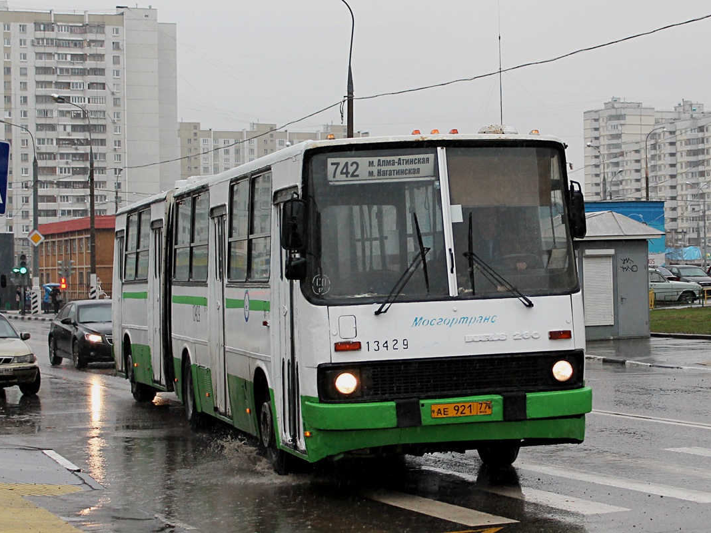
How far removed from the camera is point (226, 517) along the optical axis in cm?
819

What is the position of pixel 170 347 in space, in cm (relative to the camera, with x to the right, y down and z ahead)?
(-244, 107, 1491)

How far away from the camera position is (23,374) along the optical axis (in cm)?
1847

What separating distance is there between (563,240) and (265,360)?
281cm

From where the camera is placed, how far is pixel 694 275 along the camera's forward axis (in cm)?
6103

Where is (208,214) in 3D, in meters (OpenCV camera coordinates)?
(-1.61, -0.57, 12.40)

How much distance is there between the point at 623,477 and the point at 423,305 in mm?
2439

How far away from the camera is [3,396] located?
19.0 m

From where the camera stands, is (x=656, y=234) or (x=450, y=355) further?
(x=656, y=234)

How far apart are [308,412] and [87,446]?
4.93 meters

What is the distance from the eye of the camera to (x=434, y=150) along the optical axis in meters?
8.78

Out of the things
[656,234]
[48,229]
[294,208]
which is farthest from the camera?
[48,229]

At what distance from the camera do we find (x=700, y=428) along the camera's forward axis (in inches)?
492

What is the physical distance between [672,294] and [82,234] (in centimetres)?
3739

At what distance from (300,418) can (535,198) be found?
8.22ft

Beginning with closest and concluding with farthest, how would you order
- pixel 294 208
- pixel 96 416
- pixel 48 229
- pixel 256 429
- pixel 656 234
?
pixel 294 208 < pixel 256 429 < pixel 96 416 < pixel 656 234 < pixel 48 229

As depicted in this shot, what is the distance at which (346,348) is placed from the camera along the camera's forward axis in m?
8.34

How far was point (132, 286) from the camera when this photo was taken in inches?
687

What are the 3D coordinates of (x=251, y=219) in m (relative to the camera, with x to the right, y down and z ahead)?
(-0.97, -0.44, 10.56)

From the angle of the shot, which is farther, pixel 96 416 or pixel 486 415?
pixel 96 416

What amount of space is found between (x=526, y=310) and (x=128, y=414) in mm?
8745

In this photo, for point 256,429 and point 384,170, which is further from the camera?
point 256,429

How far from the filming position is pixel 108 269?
229ft
